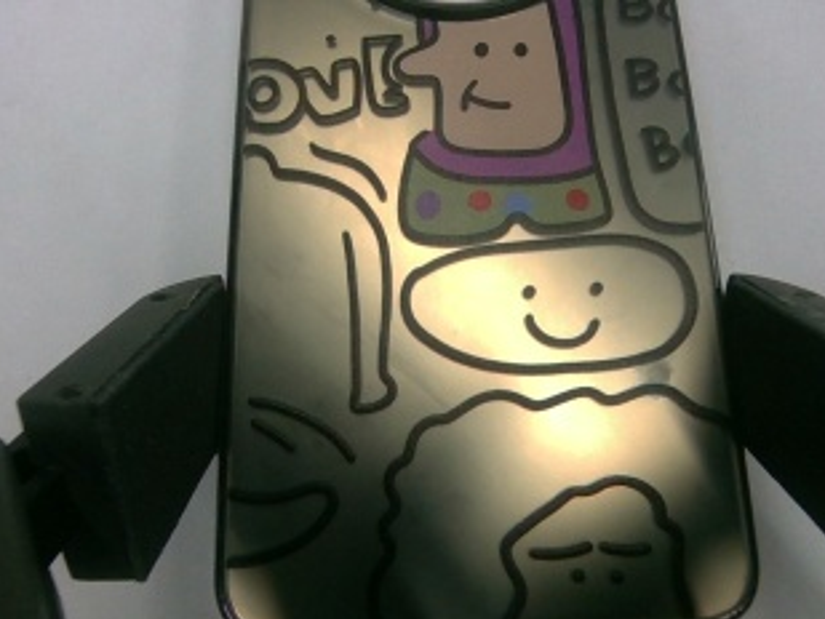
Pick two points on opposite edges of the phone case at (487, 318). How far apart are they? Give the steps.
Actual span ≈ 6.9 cm
Opposite edges: (233, 318), (716, 318)
Span in the image = 716 - 233 = 483 px
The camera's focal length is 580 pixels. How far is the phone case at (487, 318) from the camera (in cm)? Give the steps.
Distance = focal length × actual span / span in the image = 580 × 6.9 / 483 = 8.3 cm
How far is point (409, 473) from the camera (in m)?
0.08
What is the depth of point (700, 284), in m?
0.09
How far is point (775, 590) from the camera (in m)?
0.09
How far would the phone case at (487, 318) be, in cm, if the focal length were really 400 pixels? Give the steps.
Distance = focal length × actual span / span in the image = 400 × 6.9 / 483 = 5.7 cm
